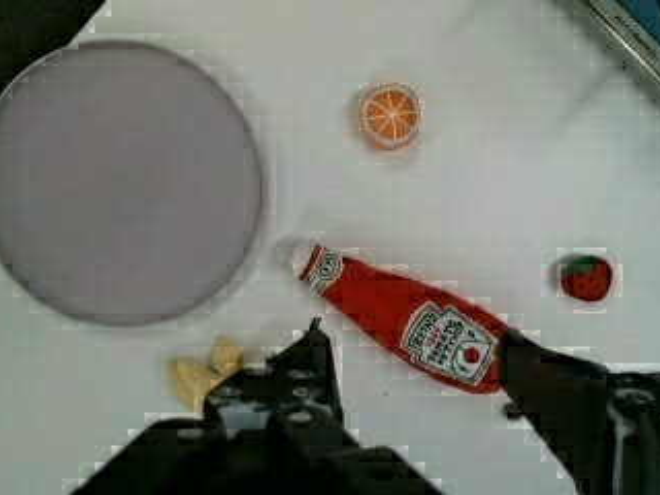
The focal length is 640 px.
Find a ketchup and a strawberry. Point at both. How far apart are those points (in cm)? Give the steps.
Ketchup: at (434, 328), depth ~ 51.5 cm
Strawberry: at (586, 273), depth ~ 55.3 cm
Offset across the image ~ 14.7 cm
Depth offset = 55.3 - 51.5 = 3.8 cm
Total distance = sqrt(offset across the image**2 + depth offset**2) = sqrt(14.7**2 + 3.8**2) = 15.2 cm
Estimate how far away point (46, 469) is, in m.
0.546
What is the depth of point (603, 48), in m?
0.563
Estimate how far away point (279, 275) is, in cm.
55.5
